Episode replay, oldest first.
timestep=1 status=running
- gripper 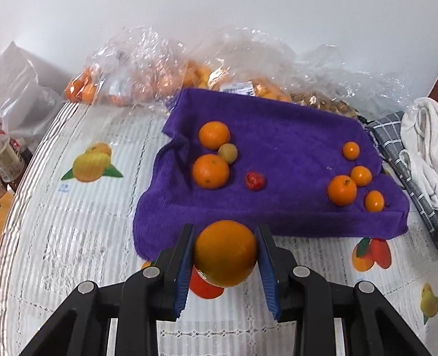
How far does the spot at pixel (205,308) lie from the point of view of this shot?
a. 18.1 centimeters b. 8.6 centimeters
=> a
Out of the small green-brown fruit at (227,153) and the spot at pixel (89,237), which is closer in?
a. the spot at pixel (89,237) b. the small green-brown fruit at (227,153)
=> a
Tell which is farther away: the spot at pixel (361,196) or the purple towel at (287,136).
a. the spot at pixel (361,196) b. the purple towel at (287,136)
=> b
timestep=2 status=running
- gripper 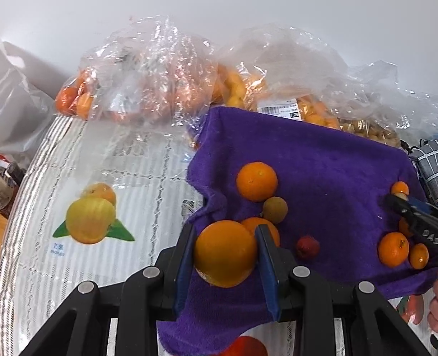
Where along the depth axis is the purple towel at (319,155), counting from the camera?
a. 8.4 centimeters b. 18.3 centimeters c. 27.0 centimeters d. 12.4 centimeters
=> c
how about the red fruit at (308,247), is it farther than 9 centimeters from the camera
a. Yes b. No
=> a
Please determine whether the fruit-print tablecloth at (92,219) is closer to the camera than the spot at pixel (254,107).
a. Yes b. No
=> a
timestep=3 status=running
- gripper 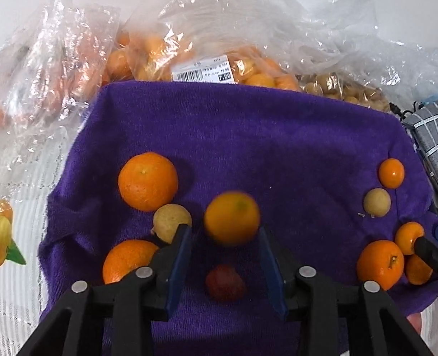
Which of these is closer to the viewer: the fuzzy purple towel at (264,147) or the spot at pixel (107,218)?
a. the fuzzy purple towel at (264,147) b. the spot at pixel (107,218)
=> b
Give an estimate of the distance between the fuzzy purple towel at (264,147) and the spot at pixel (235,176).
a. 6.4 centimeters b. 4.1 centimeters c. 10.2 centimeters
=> b
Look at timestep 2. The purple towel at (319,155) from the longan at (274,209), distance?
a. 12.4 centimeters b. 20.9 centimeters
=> a
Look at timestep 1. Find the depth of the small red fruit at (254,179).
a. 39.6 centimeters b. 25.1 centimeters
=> b
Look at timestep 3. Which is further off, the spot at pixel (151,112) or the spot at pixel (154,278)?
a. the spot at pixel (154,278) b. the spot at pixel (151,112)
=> b
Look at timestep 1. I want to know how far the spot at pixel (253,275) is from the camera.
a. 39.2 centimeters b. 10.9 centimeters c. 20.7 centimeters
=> c
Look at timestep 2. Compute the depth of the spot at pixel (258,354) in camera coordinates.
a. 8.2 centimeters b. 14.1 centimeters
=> b
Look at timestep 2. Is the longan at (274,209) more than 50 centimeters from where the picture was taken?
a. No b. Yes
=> a
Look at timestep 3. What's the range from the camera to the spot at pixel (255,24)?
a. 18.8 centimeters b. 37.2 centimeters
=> a
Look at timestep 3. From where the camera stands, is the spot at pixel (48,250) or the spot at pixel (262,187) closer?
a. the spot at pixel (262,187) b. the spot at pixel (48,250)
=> b
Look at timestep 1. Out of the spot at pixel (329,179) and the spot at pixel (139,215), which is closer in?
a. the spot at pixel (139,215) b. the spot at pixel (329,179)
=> a
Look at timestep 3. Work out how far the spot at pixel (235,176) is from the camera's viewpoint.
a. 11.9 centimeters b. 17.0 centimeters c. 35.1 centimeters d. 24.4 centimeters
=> b
